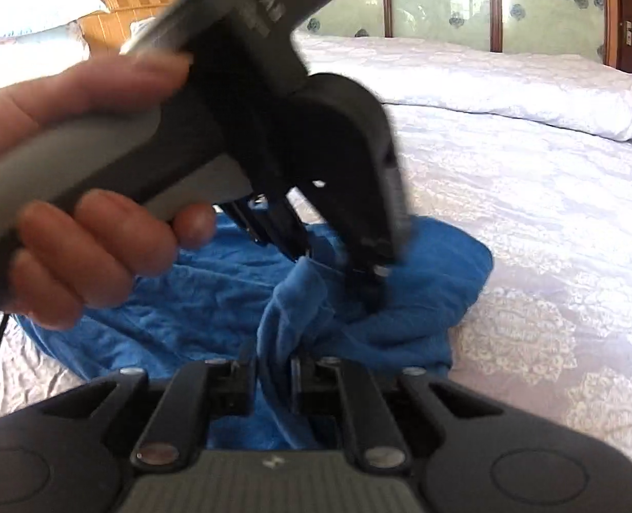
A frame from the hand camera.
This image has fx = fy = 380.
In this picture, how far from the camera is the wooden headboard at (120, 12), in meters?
1.069 m

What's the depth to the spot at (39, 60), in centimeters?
65.6 cm

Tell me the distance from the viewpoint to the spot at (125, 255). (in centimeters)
11.9 cm

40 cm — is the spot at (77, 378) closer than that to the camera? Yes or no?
yes

